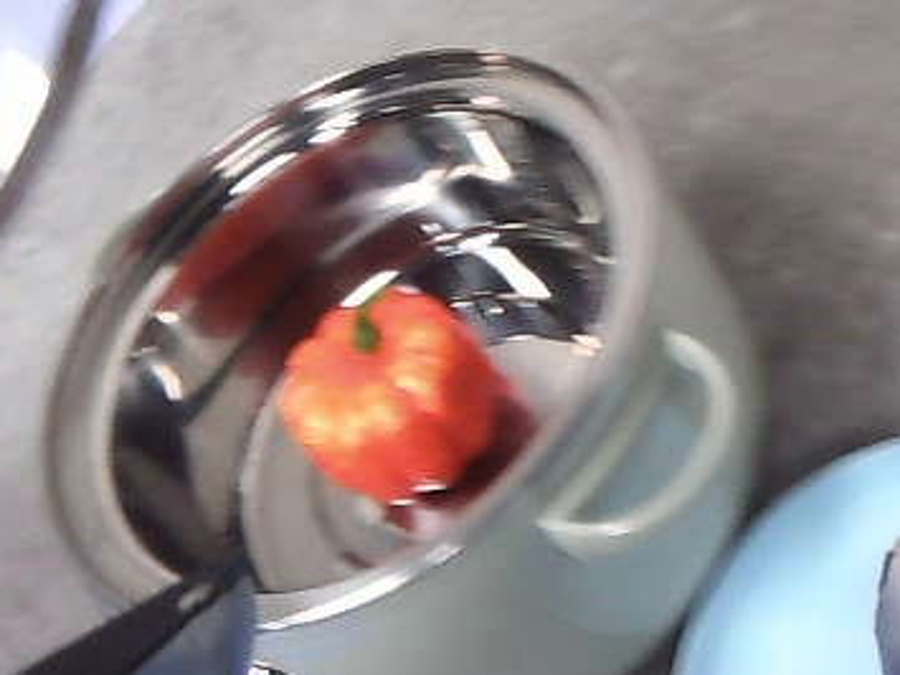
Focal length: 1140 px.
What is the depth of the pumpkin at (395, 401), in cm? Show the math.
Physical size ≈ 8.0 cm
Edge pixels: (319, 325), (468, 474)
Size in the image = √((468 - 319)² + (474 - 325)²) = 211 px
Distance from the camera = focal length · physical size / size in the image = 1140 · 8.0 / 211 = 43.2 cm
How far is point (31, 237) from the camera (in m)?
0.755
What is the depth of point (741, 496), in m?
0.395
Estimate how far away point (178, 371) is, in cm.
45.1
